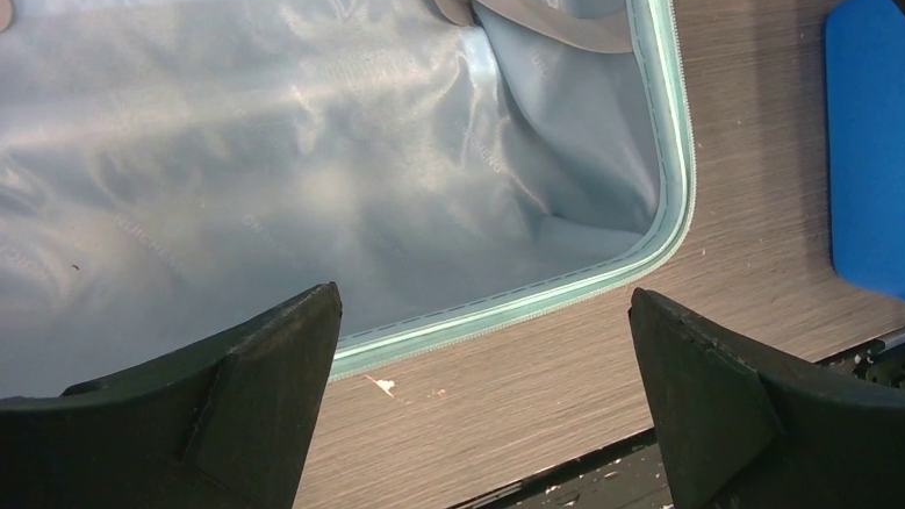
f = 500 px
### Estimate how far the blue tub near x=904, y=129 sits to the left or right of the gripper tips. In cm, please. Format: JSON Count right as positive.
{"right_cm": 31}

### how far till the fingertips are even with the blue tub
In cm, please. Format: JSON
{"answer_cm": 21}

